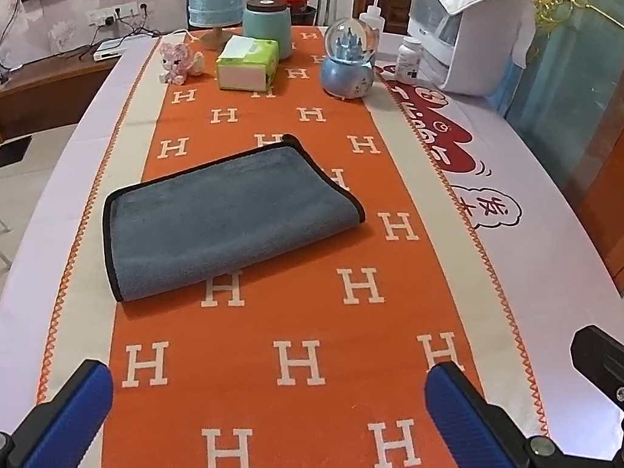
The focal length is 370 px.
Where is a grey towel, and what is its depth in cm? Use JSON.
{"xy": [228, 217], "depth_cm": 44.1}
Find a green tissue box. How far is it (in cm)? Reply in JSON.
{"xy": [247, 63], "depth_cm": 61.8}
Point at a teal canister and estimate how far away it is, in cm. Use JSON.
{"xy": [267, 19], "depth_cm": 66.0}
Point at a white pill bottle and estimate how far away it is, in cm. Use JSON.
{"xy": [408, 60], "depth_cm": 66.0}
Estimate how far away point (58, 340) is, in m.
0.35
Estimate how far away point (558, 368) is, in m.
0.32
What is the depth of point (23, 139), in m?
1.94
